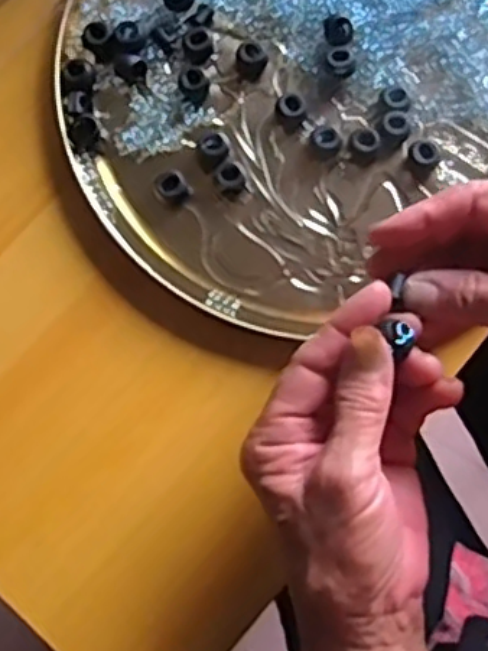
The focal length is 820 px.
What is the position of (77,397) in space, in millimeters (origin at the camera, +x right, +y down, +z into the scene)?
(-83, 35, 424)

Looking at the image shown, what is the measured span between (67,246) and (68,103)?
0.08 meters

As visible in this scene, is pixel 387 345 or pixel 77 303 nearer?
pixel 387 345

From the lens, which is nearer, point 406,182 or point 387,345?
point 387,345

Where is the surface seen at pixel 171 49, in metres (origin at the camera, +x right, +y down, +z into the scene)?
(-0.040, -0.152, 0.442)

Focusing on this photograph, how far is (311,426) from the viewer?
34.3cm

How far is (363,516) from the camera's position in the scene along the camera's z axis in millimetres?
315

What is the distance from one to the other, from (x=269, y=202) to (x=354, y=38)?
0.333ft

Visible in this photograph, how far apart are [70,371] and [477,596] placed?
0.833 ft

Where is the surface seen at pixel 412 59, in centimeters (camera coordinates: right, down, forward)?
(9.2, -14.6, 43.3)

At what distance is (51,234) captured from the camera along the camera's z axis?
0.44 m

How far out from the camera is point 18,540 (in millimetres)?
413

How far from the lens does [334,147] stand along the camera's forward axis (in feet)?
1.39

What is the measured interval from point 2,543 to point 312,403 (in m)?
0.18

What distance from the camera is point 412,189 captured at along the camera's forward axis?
1.410 ft

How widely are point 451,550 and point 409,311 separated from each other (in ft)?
0.62

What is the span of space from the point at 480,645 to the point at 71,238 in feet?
0.90

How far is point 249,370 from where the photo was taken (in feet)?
1.38

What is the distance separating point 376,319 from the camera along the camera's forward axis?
0.34 metres

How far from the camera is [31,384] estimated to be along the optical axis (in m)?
0.43

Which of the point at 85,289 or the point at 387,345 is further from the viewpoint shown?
the point at 85,289
